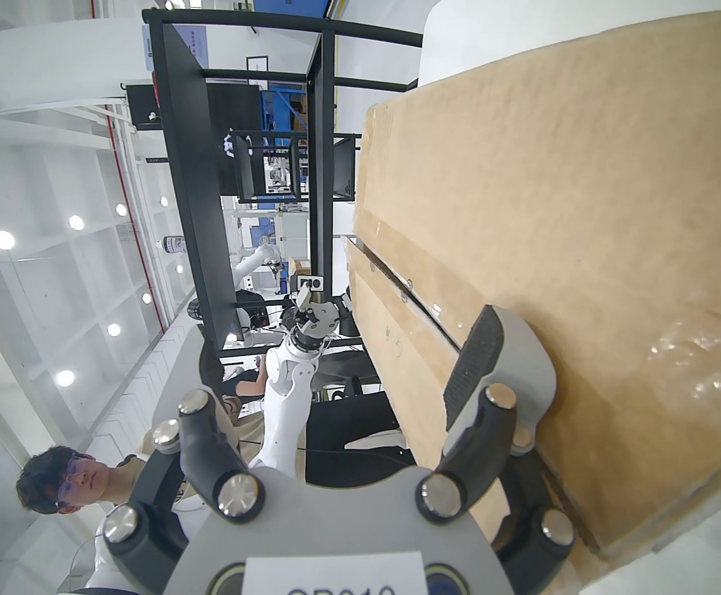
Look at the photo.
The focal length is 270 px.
sensor-to-spot at (384, 298) distance (meters) = 0.213
the spot at (494, 38) camera depth (meters) = 0.274
nearer item, the spot at (406, 355) vs the spot at (379, 425) = spot at (406, 355)
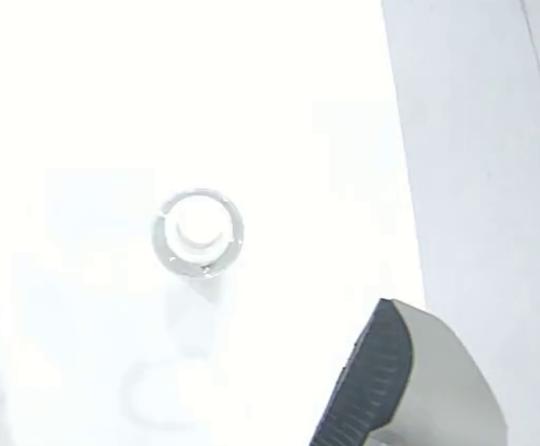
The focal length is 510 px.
sensor-to-spot at (511, 386) distance (meters) = 0.972
the spot at (297, 144) camera depth (meters) = 0.318
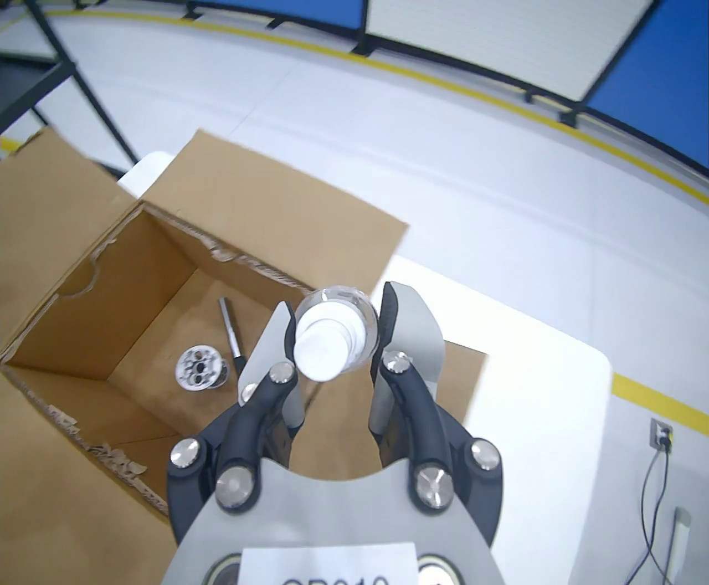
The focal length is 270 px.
sensor-to-spot at (247, 22) distance (meters) = 1.954
the spot at (186, 508) camera depth (meters) = 0.061
